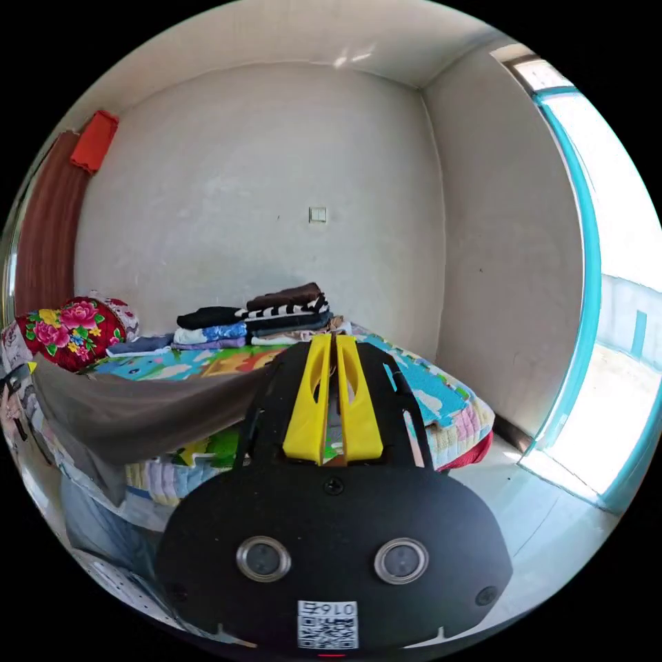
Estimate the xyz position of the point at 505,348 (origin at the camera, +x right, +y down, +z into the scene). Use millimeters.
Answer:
(1448, 91, 1241)

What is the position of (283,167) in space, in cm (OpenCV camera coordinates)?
(-39.4, -135.8, 116.9)

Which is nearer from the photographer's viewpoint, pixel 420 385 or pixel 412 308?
pixel 420 385

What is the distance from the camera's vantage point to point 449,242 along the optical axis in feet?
5.386

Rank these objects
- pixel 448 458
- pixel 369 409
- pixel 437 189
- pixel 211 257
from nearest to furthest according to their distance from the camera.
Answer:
1. pixel 369 409
2. pixel 448 458
3. pixel 211 257
4. pixel 437 189

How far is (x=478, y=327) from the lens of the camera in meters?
1.496

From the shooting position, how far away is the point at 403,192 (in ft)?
4.775

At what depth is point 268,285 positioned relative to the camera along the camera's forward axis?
4.781ft

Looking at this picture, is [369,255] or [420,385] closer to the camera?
[420,385]

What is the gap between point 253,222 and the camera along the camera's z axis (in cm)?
127.2

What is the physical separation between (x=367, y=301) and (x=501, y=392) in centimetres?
149.6

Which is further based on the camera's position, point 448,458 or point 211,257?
point 211,257

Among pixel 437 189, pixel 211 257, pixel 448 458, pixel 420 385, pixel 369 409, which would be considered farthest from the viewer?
pixel 437 189

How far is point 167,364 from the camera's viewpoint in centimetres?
78.6

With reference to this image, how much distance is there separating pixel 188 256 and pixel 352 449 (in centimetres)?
174.4

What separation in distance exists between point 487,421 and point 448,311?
1.685 meters

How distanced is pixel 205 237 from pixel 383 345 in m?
1.510

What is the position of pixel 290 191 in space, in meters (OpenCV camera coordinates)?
(-0.329, -1.152, 1.261)

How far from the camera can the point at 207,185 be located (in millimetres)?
1055

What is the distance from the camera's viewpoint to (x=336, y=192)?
4.415 ft

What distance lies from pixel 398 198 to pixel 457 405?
70.60 inches

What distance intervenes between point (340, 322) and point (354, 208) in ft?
3.381

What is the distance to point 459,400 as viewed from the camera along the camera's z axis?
51.9 centimetres
